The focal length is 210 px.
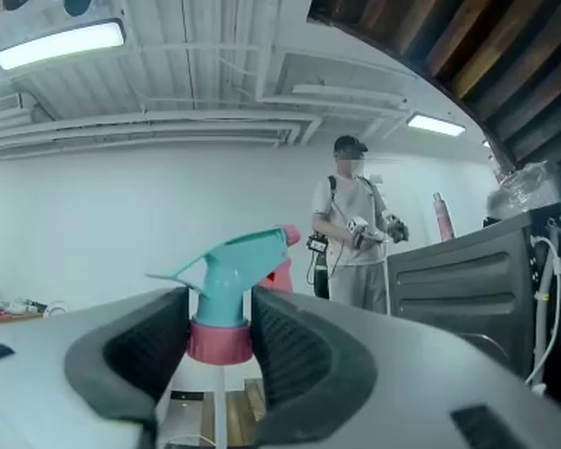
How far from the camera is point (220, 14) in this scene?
1.050 meters

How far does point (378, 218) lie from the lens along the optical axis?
146.6cm

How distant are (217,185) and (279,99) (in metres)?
1.034

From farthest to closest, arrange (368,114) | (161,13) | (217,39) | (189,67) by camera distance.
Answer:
1. (368,114)
2. (189,67)
3. (217,39)
4. (161,13)

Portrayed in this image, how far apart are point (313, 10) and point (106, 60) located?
1.799 metres

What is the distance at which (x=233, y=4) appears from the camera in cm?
100.2

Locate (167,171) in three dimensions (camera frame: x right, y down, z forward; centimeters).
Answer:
(-115.9, -53.4, 190.1)

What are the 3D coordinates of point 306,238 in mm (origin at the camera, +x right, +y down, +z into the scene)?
(252, 137, 2127)

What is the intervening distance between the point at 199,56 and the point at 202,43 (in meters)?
0.311

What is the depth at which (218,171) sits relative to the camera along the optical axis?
6.740ft

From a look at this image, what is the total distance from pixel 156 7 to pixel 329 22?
1.278 meters

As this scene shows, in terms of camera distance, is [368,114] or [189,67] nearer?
[189,67]

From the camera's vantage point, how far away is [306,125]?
2179mm

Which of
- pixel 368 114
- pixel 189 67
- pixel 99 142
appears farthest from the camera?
pixel 368 114

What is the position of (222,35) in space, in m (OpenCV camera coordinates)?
(-0.372, -1.506, 1.227)

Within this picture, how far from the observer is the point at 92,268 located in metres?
1.478

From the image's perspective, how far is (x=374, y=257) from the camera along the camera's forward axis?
1.310 metres

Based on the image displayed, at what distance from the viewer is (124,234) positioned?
64.81 inches

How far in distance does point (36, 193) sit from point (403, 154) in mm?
4838

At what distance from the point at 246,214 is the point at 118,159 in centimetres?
156.8

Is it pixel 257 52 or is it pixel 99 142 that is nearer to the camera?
pixel 257 52

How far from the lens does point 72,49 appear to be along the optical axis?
63.5 centimetres
